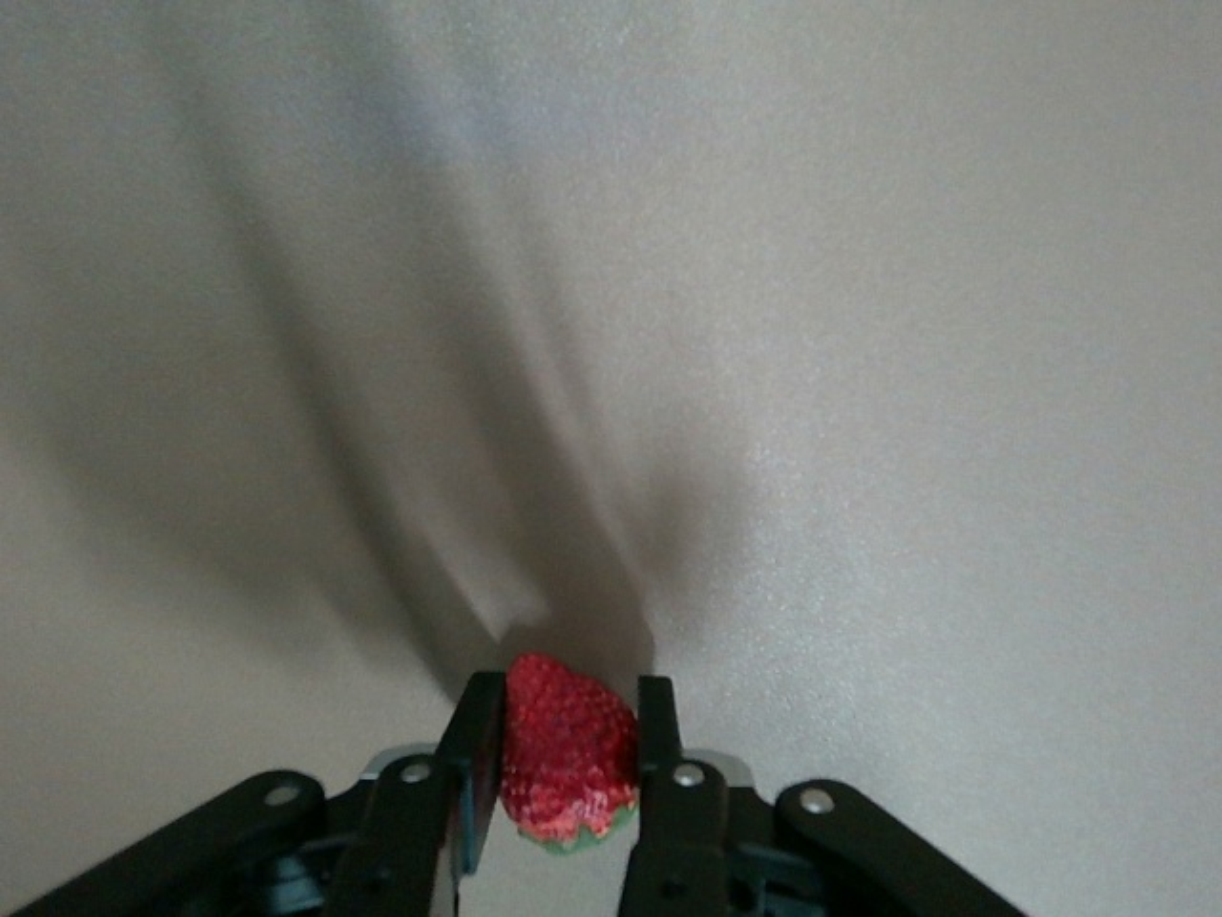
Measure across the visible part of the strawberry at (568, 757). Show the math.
True size ≈ 3.2 cm
Edge pixels: (568, 669), (568, 845)
Size in pixels = 845 − 669 = 176 px
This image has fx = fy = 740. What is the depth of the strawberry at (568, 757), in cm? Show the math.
Depth = focal length × true size / size in pixels = 740 × 3.2 / 176 = 13.5 cm
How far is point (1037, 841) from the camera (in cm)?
17.4
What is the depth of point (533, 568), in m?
0.151
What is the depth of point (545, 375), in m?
0.141
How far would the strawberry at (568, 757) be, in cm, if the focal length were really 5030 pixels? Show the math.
Depth = focal length × true size / size in pixels = 5030 × 3.2 / 176 = 91.5 cm
